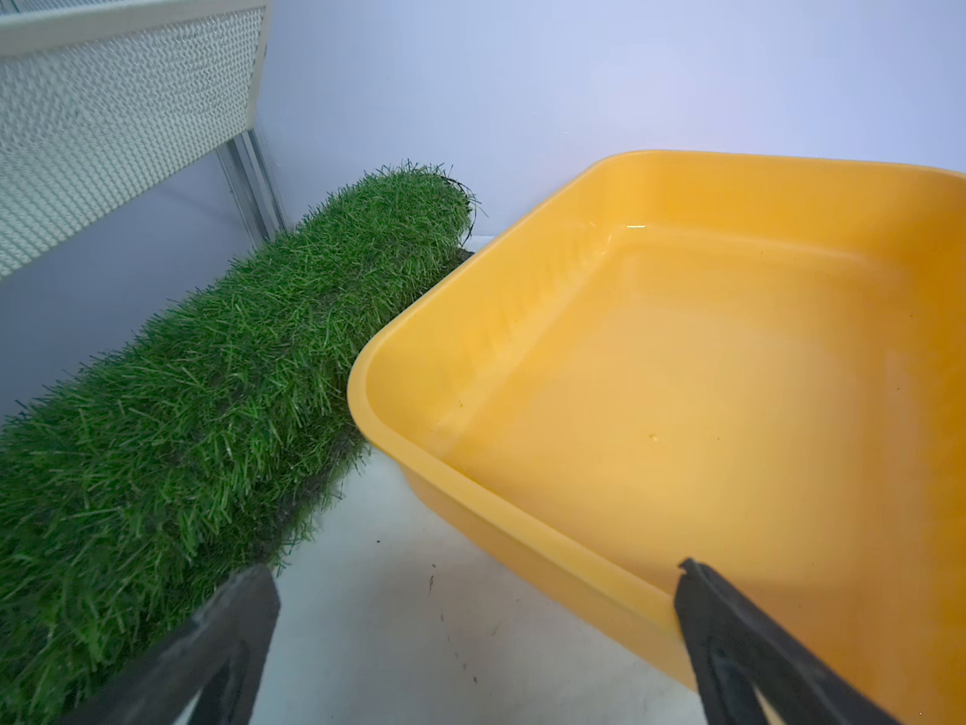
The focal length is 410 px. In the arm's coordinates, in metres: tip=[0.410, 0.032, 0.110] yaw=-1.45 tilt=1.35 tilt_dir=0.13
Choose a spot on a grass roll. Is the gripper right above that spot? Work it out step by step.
Grass roll: at (164, 407)
Spot straight below the gripper: (492, 699)
Offset right in the picture: about -0.126 m
Offset up in the picture: about 0.070 m
Picture right, in the arm's axes = (cos(yaw), sin(yaw)) = (cos(-1.45), sin(-1.45)) = (0.121, -0.993)
Picture up, in the arm's axes = (-sin(yaw), cos(yaw)) = (0.993, 0.121)
Move = offset right * picture right + offset up * picture up = -0.126 * (0.121, -0.993) + 0.070 * (0.993, 0.121) = (0.054, 0.134) m
Target = tip + move = (0.410, 0.032) + (0.054, 0.134) = (0.464, 0.166) m
Length of the move = sqrt(0.054^2 + 0.134^2) = 0.144 m
Lined up (within 0.02 m)? 0.144 >= 0.02, so no
